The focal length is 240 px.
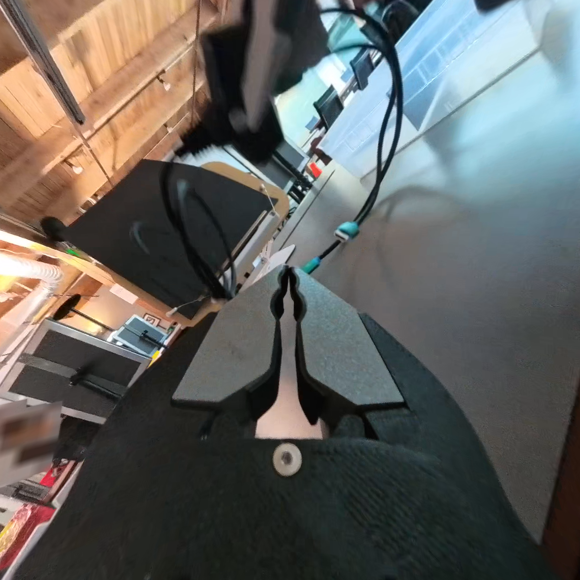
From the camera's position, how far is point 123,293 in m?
4.457

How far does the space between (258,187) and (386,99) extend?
10.72 inches

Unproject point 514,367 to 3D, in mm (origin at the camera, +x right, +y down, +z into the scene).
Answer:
(102, 35, 111)

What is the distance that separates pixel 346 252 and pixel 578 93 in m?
0.221

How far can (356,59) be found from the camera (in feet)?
9.911

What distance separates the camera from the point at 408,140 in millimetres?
384

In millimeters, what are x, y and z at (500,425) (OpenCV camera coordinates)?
(89, 57, 103)

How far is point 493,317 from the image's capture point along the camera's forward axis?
13.1 centimetres

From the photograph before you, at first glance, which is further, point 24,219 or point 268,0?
point 24,219

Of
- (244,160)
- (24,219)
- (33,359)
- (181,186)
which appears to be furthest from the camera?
(24,219)

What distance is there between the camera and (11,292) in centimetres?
398.5

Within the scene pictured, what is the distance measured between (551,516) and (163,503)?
120 millimetres

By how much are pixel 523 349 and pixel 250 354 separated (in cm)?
12.6

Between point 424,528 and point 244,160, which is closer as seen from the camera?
point 424,528

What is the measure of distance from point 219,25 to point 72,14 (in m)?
3.916

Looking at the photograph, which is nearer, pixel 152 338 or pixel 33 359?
pixel 33 359

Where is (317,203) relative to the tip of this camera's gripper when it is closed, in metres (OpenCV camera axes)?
(0.075, -0.219, 0.506)

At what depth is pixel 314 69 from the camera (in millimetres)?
4767

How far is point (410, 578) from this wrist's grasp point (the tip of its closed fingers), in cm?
13.1

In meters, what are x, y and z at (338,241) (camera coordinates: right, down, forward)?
(0.071, -0.070, 0.352)

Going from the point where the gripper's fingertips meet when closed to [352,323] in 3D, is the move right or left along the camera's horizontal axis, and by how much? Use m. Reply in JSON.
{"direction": "right", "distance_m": 0.024}

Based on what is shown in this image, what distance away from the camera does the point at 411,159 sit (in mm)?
340

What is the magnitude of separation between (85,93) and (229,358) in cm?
506.9

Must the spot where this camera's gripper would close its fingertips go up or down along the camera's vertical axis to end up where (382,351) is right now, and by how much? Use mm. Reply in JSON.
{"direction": "down", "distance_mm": 35}

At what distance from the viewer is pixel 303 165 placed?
42.48 inches

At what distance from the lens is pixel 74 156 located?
12.736 feet

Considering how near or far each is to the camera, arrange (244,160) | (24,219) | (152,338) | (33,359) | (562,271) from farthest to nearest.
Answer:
(24,219)
(152,338)
(244,160)
(33,359)
(562,271)
